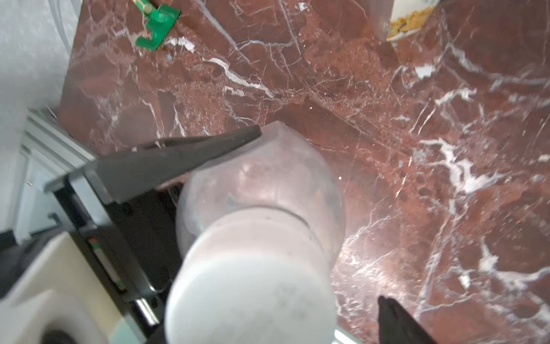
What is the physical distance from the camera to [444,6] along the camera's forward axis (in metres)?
0.270

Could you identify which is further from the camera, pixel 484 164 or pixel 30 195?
pixel 30 195

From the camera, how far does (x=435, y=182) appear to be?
0.297 m

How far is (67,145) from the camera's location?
1.638 ft

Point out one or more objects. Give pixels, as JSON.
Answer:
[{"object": "round clear bottle", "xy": [264, 181]}]

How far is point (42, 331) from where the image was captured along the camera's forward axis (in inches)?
2.79

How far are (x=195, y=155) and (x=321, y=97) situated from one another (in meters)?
0.244

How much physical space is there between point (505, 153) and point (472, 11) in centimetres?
15.4

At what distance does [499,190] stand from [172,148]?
34.9 cm

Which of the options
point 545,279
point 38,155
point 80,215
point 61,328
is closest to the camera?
point 61,328

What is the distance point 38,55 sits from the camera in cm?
49.2

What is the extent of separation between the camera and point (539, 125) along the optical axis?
25.5cm

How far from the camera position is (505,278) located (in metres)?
0.285

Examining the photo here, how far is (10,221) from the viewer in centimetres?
59.8

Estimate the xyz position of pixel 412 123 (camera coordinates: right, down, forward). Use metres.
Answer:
(0.171, -0.056, 0.296)

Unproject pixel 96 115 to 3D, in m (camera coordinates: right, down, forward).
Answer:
(-0.322, -0.096, 0.465)

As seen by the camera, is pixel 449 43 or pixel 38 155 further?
pixel 38 155

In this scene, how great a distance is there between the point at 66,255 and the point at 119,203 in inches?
1.16
